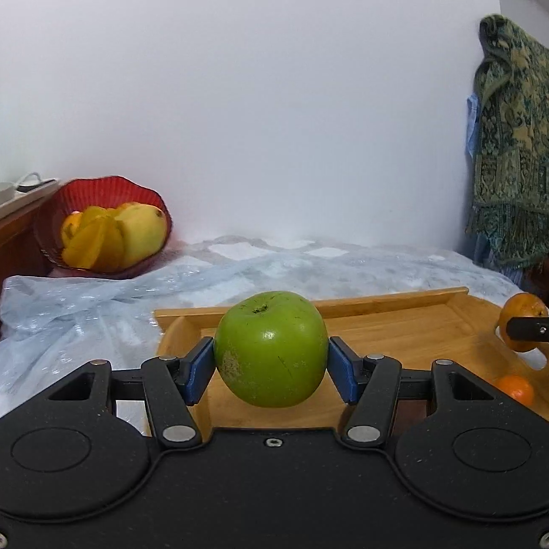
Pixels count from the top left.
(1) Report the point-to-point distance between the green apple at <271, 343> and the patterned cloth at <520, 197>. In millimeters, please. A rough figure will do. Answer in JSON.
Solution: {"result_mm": 733}
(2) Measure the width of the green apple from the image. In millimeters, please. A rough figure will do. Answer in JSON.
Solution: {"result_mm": 50}
